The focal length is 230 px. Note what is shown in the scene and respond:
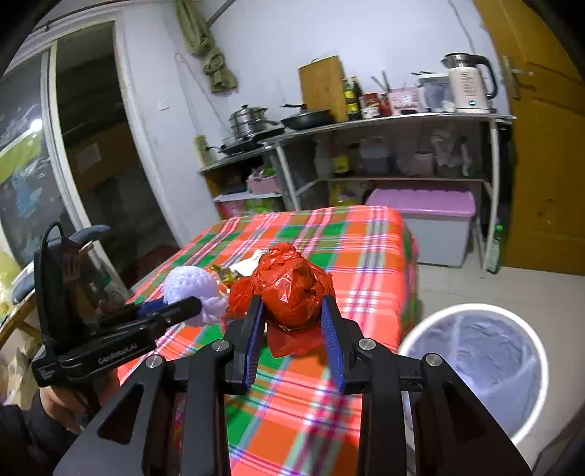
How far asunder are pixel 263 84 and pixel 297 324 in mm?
1765

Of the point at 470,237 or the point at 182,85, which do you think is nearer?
the point at 470,237

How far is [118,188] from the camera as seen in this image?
83.79 inches

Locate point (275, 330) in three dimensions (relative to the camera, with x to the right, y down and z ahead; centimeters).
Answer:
(-0.9, 4.8, 12.3)

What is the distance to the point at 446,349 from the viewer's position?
0.288 metres

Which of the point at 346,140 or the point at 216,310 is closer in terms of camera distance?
the point at 216,310

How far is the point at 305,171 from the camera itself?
1.291 metres

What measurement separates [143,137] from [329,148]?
122.3 cm

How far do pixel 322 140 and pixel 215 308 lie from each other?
4.079ft

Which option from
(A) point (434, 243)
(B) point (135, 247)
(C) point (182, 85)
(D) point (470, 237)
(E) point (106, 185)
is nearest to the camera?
(A) point (434, 243)

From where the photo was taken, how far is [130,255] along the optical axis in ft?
7.698

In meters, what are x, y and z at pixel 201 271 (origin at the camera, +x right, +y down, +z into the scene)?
(-0.088, 0.025, 0.207)

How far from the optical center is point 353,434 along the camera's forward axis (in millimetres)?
147

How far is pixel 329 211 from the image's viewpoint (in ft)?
1.871

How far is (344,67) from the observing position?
0.995m

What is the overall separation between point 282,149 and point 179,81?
3.560 ft

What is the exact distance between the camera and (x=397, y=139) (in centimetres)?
108.8

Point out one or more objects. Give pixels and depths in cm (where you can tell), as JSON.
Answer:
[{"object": "purple-lidded box", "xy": [435, 223], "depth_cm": 84.0}, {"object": "grey liner", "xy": [479, 370]}, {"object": "knotted red plastic bag", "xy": [293, 286], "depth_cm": 11.3}]
